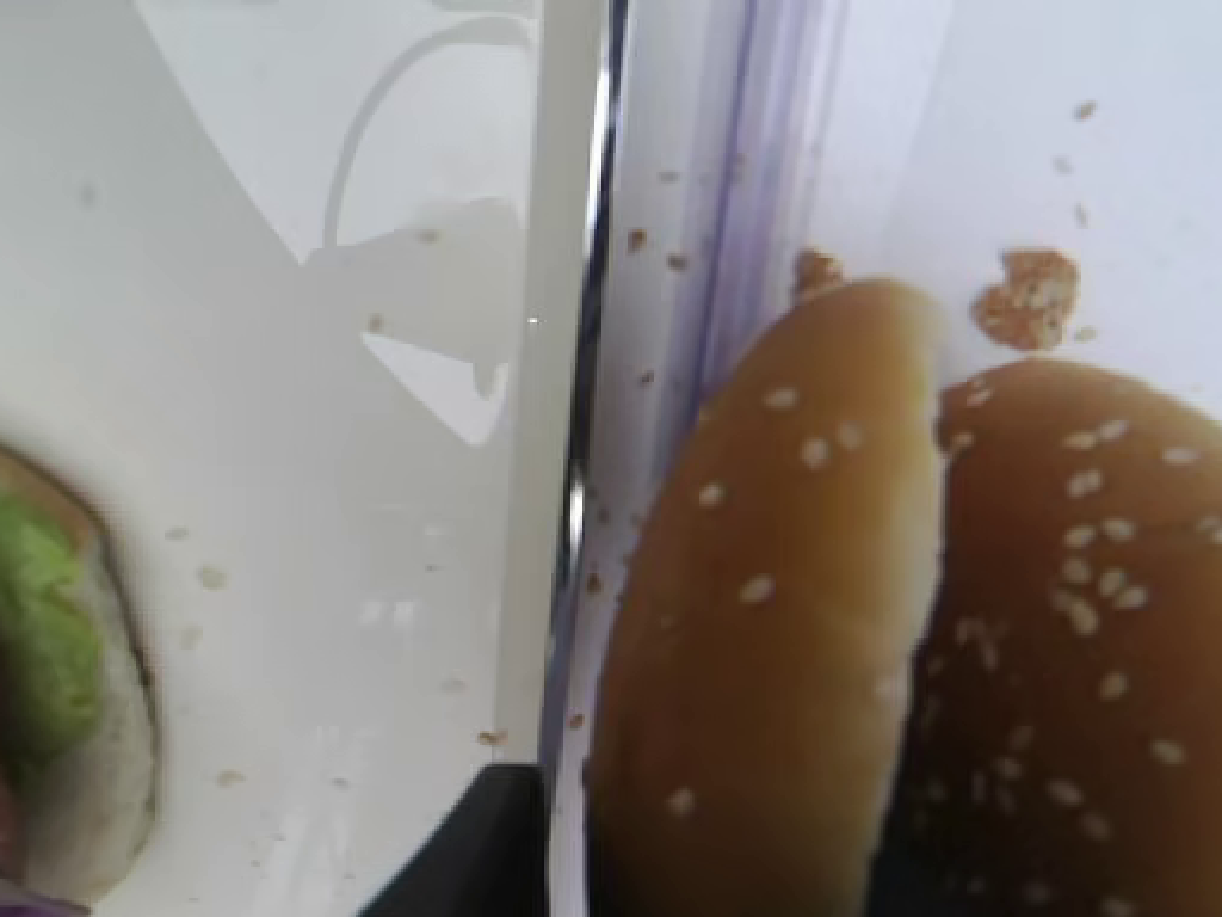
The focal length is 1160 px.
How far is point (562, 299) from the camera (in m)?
0.160
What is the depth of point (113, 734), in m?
0.173
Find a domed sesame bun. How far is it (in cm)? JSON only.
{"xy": [1168, 727], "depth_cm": 9.5}
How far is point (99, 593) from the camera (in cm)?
16.6
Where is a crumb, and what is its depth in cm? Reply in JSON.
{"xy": [1025, 311], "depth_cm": 16.4}
